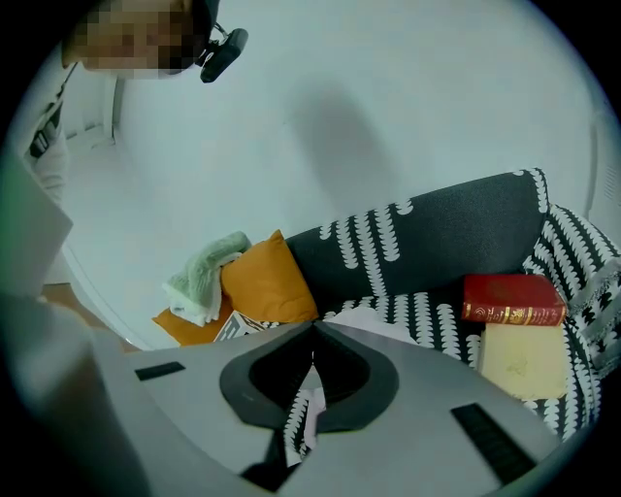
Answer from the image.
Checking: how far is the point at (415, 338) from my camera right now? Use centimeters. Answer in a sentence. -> From where the picture was taken, the point at (415, 338) is about 31.5cm away.
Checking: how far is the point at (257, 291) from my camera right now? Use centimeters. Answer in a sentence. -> From where the picture was taken, the point at (257, 291) is about 56.4cm away.
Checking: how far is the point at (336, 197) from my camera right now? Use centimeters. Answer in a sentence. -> From where the picture was taken, the point at (336, 197) is about 46.5cm away.
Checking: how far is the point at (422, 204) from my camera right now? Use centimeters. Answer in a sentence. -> From where the picture was taken, the point at (422, 204) is about 33.8cm away.
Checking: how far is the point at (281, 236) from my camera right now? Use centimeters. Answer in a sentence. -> From where the picture was taken, the point at (281, 236) is about 53.6cm away.
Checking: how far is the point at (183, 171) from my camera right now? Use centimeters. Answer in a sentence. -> From where the picture was taken, the point at (183, 171) is about 62.0cm away.
